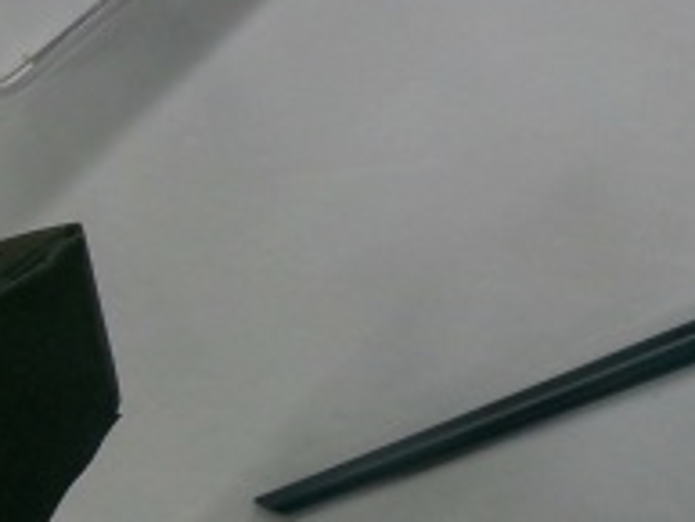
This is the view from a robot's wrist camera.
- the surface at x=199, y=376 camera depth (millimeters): 159
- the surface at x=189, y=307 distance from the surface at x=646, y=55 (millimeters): 112
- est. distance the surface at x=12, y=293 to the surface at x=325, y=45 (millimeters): 116
